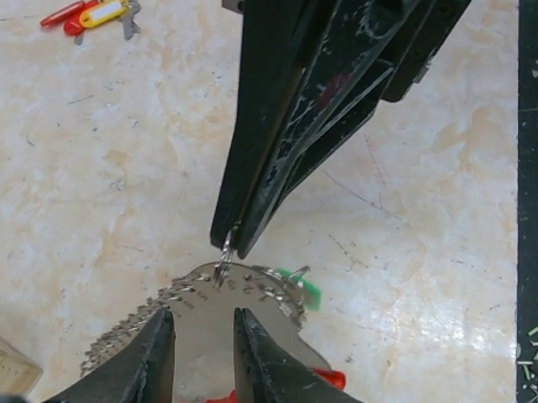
Question: Which direction and how far sideways to align the fingertips with the yellow tag at column 110, row 8? (Unit: m) Positive means right.
Answer: -0.089

Question: Along the direction of approach, how far does the yellow tag at column 110, row 8 lie ahead of the tips? (Unit: m)
Answer: 0.371

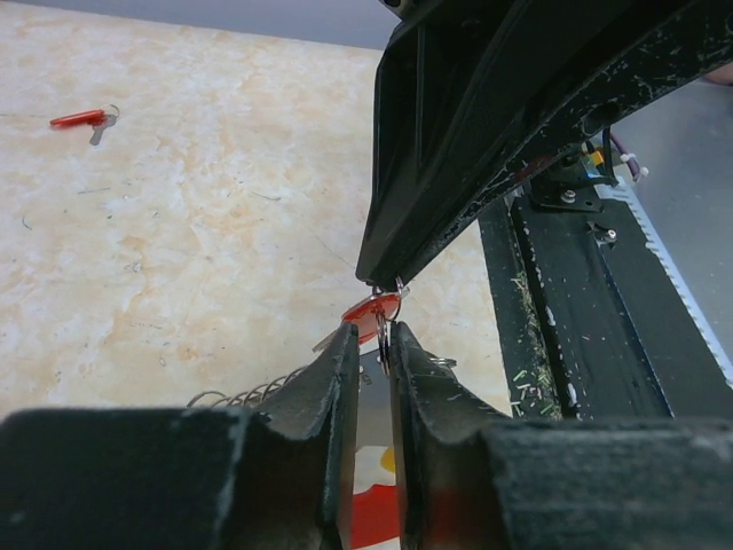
Question: Which direction and how far sideways to align the fingertips with the red-tagged key at column 362, row 314? (Unit: m) Positive means right.
Answer: -0.004

Question: Along the direction of approach, how far does the small key at column 110, row 119 lie ahead of the tips? (Unit: m)
Answer: 0.322

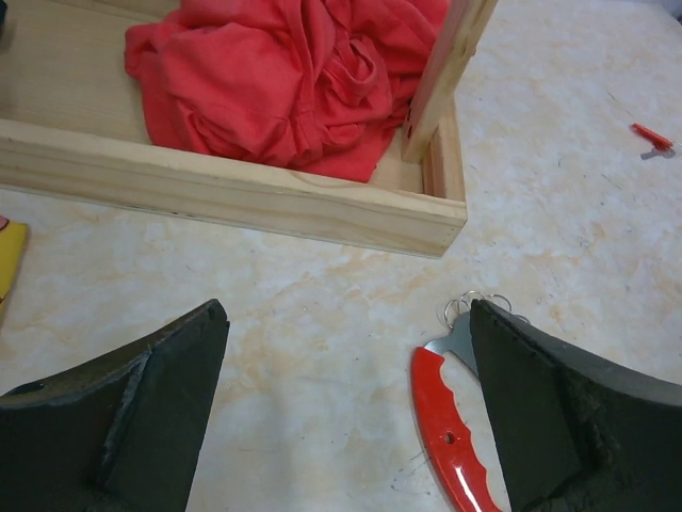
Question: Which direction and how far sideways to align the fingertips with the red cloth at column 294, row 84? (Unit: m) Use signs: + is right.
Answer: -0.038

Question: Along the direction of approach, how far does the red cloth at column 294, row 84 lie ahead of the tips? (Unit: m)
Answer: 0.191

